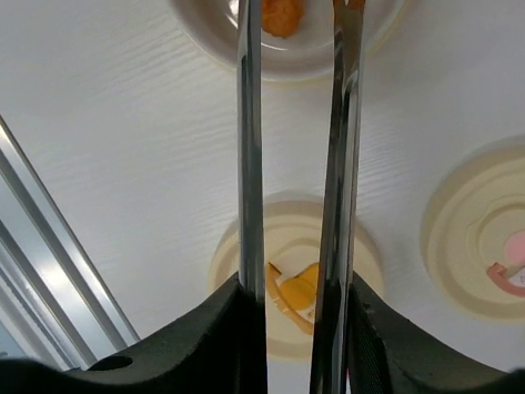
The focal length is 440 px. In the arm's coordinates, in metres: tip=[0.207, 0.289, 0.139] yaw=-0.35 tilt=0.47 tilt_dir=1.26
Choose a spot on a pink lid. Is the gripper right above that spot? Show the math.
Pink lid: pixel (522, 233)
Where the gripper would land: (301, 166)
Gap right in the picture ≈ 0.132 m
Gap up in the picture ≈ -0.033 m
Picture right, in the arm's axes = (cos(yaw), sin(yaw)) = (cos(-0.35), sin(-0.35)) = (0.939, -0.343)
Picture up, in the arm's axes = (-sin(yaw), cos(yaw)) = (0.343, 0.939)
Move = gap right × picture right + gap up × picture up = 0.132 × (0.939, -0.343) + (-0.033) × (0.343, 0.939) = (0.113, -0.076) m
New position = tip + move = (0.207, 0.289) + (0.113, -0.076) = (0.320, 0.213) m
Distance to move = √(0.113² + (-0.076)²) = 0.136 m
Lined up (within 0.02 m)? 0.136 ≥ 0.02, so no
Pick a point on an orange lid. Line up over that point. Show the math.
Orange lid: pixel (294, 235)
Where the gripper would land: (301, 166)
Gap right in the picture ≈ -0.004 m
Gap up in the picture ≈ -0.040 m
Picture right, in the arm's axes = (cos(yaw), sin(yaw)) = (cos(-0.35), sin(-0.35)) = (0.939, -0.343)
Picture up, in the arm's axes = (-sin(yaw), cos(yaw)) = (0.343, 0.939)
Move = gap right × picture right + gap up × picture up = -0.004 × (0.939, -0.343) + (-0.040) × (0.343, 0.939) = (-0.017, -0.036) m
New position = tip + move = (0.207, 0.289) + (-0.017, -0.036) = (0.190, 0.253) m
Distance to move = √((-0.017)² + (-0.036)²) = 0.040 m
Lined up already (within 0.02 m)? 0.040 ≥ 0.02, so no
